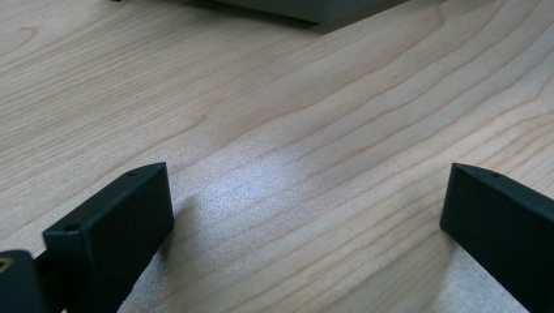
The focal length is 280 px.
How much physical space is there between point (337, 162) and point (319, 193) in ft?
0.062

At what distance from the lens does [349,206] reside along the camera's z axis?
128 millimetres

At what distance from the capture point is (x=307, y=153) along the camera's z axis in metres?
0.139

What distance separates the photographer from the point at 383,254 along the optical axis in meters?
0.120

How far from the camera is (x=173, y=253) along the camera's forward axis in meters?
0.118

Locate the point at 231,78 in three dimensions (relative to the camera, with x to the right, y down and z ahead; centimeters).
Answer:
(-2.5, -4.3, 15.8)

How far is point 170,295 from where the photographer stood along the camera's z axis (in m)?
0.112

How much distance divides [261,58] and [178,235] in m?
0.107

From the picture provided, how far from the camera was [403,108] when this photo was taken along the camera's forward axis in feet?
0.497

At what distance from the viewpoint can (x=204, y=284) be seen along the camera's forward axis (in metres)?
0.113

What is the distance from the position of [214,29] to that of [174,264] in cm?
13.6

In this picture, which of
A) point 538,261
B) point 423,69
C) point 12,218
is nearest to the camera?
point 538,261

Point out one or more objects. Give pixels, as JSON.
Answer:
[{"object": "grey tray", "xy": [314, 7]}]

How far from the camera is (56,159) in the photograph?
0.136 meters

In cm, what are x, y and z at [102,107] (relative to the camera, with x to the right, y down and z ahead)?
(-9.2, -2.6, 14.8)

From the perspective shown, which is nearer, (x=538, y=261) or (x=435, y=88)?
(x=538, y=261)

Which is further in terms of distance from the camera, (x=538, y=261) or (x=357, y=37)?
(x=357, y=37)

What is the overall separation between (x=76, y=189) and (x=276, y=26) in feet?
0.464
